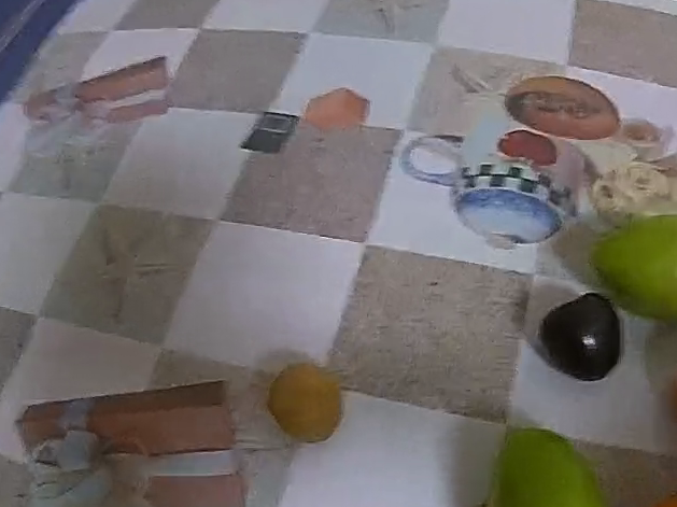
Judged by actual dimensions rather than image size, the smaller of the small tan round fruit at [302, 395] and the green apple at [661, 268] is the small tan round fruit.
If the green apple at [661, 268] were picked up and set down at the small tan round fruit at [302, 395], it would have traveled across the image to the left.
Vertical direction of the small tan round fruit at [302, 395] from the green apple at [661, 268] in the frame: down
